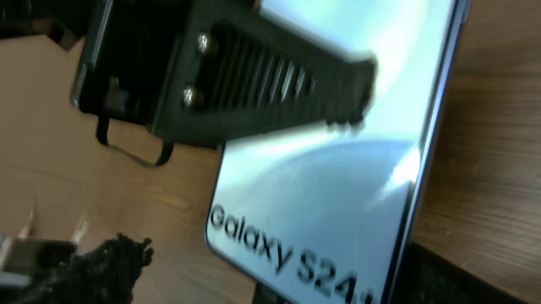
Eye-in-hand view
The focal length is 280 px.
In camera coordinates, the point at x=308, y=206 has a depth of 8 centimeters.
The depth of the point at x=179, y=55 is 11 centimeters.
The range from the camera to the point at x=56, y=118 is 66 centimeters.
The distance separating the point at x=56, y=118 and the point at x=308, y=206 is roughly 78 centimeters.
The point at x=358, y=142 is at a depth of 7 centimeters.
Relative to the camera, the point at x=390, y=139 sits at a depth of 7 centimeters.
Looking through the camera, the point at x=279, y=83 is about 9 centimeters away.
The point at x=227, y=251 lies at roughly 10 centimeters from the camera.
